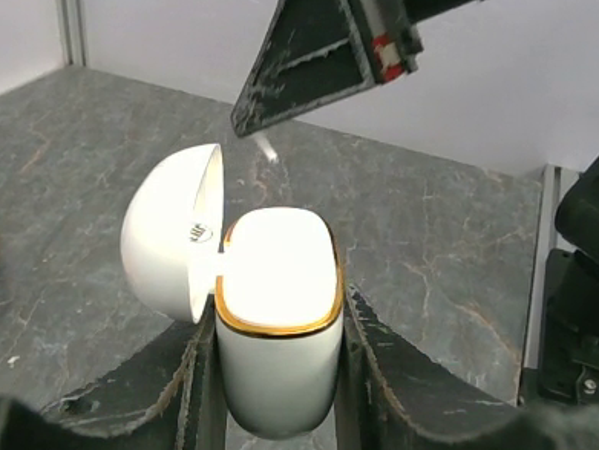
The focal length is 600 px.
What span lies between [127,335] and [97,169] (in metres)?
0.27

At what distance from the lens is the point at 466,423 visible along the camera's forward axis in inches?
2.68

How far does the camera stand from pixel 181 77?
35.39 inches

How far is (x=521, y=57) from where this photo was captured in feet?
2.36

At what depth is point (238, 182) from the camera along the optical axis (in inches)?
26.38

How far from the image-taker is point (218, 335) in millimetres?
110

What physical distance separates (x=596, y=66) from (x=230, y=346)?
28.46 inches

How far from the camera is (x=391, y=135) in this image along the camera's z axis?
0.83m

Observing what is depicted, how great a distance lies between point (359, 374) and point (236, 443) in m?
0.33

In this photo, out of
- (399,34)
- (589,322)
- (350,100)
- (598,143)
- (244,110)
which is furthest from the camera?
(350,100)

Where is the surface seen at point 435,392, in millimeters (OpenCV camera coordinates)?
(18, 23, 82)

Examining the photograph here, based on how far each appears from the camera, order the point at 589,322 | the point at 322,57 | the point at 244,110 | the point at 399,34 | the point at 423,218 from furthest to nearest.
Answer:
1. the point at 423,218
2. the point at 589,322
3. the point at 244,110
4. the point at 322,57
5. the point at 399,34

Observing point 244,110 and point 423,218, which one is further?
point 423,218

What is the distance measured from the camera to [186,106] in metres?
0.83

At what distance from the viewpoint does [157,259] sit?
0.10 meters

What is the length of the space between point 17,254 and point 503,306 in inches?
17.23

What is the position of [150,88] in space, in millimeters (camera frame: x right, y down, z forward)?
(-216, -199, 865)

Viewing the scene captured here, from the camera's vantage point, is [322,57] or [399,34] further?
[322,57]

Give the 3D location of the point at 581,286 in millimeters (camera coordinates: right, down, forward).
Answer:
(227, 50, 486)

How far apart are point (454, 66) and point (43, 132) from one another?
0.52m

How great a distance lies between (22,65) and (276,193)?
47.7 centimetres

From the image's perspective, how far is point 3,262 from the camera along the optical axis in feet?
1.72

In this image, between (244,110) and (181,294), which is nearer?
(181,294)
